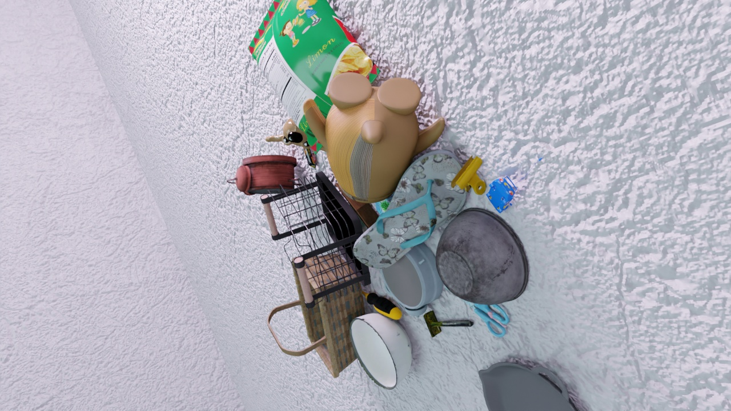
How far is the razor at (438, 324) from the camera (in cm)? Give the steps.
Edge pixels: (430, 332), (472, 320)
True size across the line of sight ≈ 7.4 cm
Apparent size = √((472 − 430)² + (332 − 320)²) = 44 px
Focal length ≈ 520 px
Distance from the camera = focal length × true size ÷ apparent size = 520 × 7.4 ÷ 44 = 87.5 cm
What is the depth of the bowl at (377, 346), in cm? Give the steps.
Edge pixels: (382, 314), (382, 387)
True size across the line of sight ≈ 14.5 cm
Apparent size = 387 − 314 = 73 px
Distance from the camera = focal length × true size ÷ apparent size = 520 × 14.5 ÷ 73 = 103.3 cm
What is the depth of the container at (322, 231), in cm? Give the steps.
Edge pixels: (319, 172), (366, 284)
True size across the line of sight ≈ 23.3 cm
Apparent size = √((366 − 319)² + (284 − 172)²) = 121 px
Distance from the camera = focal length × true size ÷ apparent size = 520 × 23.3 ÷ 121 = 100.1 cm
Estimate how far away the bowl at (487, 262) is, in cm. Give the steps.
Edge pixels: (480, 208), (480, 304)
True size across the line of sight ≈ 13.6 cm
Apparent size = 304 − 208 = 96 px
Distance from the camera = focal length × true size ÷ apparent size = 520 × 13.6 ÷ 96 = 73.7 cm
